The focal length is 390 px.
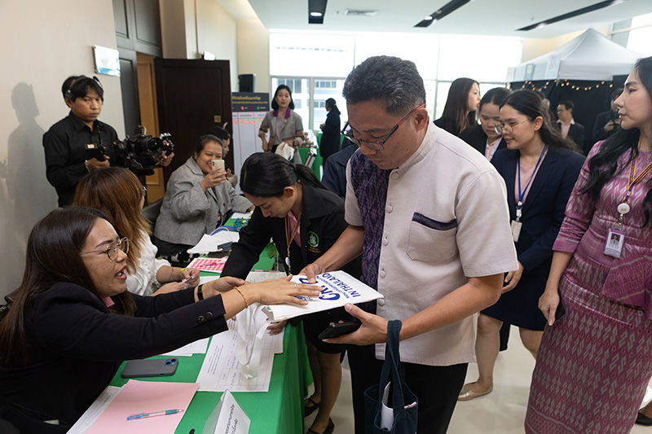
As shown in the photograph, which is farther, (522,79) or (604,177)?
(522,79)

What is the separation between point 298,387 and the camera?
1.63m

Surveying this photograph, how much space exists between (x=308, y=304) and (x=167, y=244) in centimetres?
201

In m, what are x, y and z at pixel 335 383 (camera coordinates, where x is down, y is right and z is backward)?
(0.79, 0.04, -1.85)

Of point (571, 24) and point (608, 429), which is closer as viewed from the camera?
point (608, 429)

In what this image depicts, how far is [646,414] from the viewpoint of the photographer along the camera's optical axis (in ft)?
6.84

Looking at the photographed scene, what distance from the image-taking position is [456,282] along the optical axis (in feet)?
3.37

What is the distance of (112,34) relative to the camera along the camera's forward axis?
12.6 feet

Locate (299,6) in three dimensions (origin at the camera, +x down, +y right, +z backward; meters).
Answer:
(-3.87, -0.49, -7.21)

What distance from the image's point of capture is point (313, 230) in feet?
5.21

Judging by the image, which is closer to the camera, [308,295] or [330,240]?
[308,295]

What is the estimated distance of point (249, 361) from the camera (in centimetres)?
115

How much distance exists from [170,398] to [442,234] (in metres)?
0.85

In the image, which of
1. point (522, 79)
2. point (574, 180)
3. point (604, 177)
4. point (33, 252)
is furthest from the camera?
point (522, 79)

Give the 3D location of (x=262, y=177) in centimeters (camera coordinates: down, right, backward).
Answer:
(-15, -25, -151)

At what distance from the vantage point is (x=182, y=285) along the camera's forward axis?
171 centimetres

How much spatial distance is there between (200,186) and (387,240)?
2.00 meters

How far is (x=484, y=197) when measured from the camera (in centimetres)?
90

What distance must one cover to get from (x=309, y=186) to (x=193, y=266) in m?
0.79

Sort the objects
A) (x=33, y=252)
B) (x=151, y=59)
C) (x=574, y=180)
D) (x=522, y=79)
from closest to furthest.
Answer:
(x=33, y=252) < (x=574, y=180) < (x=151, y=59) < (x=522, y=79)

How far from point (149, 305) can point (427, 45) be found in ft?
36.7

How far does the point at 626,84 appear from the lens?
4.27 feet

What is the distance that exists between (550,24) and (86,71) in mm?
9016
